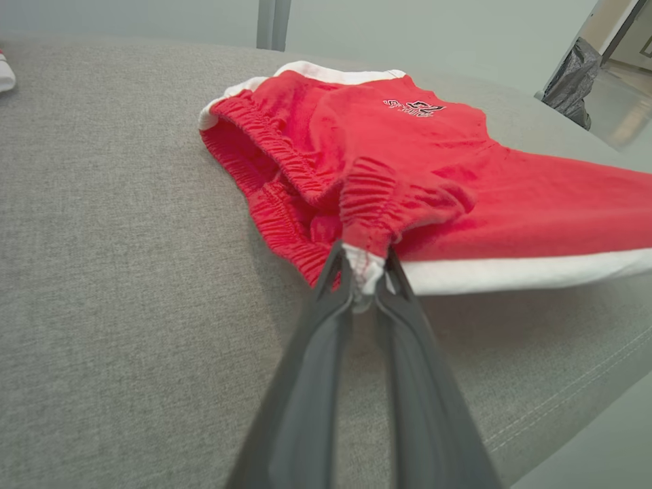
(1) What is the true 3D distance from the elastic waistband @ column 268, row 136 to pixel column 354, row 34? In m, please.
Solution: 0.678 metres.
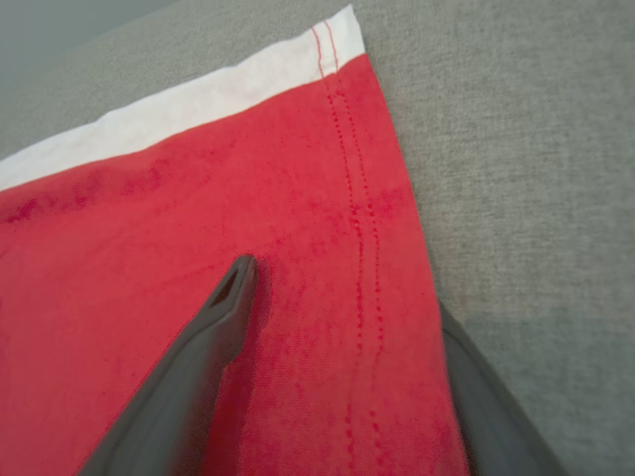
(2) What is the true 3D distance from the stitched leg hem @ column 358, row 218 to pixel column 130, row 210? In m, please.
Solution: 0.096 metres.
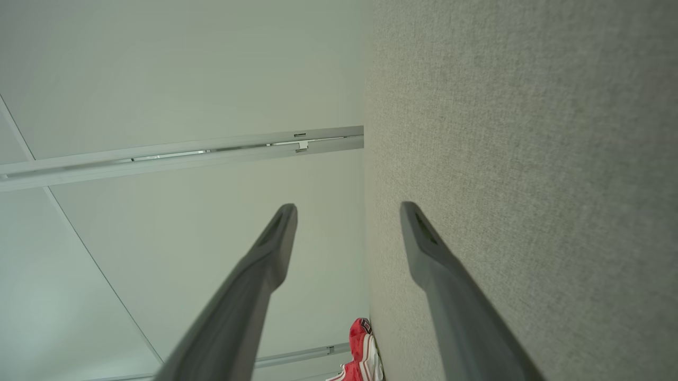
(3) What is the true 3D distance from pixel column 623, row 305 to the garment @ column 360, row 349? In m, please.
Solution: 0.515 metres.
